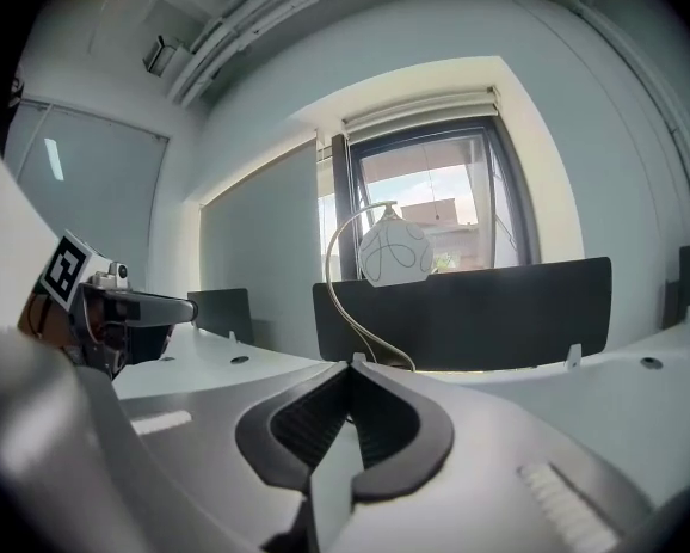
- How far away from the viewer does the spot at (288, 212) sit? Use mm.
- The range from the camera to the spot at (288, 212) is 812 millimetres.
- Estimate depth: the spot at (453, 201). Use mm.
- From the viewpoint of this photo, the spot at (453, 201) is 723 millimetres away.
- depth from camera for the spot at (384, 348)
Use mm.
- The distance from the camera to the spot at (384, 348) is 425 millimetres.
- Tell me how far it is between the spot at (453, 201) and the spot at (384, 348). Use mm.
- The distance from the spot at (453, 201) to the spot at (384, 348) is 733 millimetres.
- please estimate depth for the spot at (379, 151)
Use mm.
- The spot at (379, 151) appears at a camera distance of 785 millimetres.
- Need depth of the spot at (437, 174) from the camera. Use mm.
- Looking through the camera, the spot at (437, 174) is about 728 millimetres away.
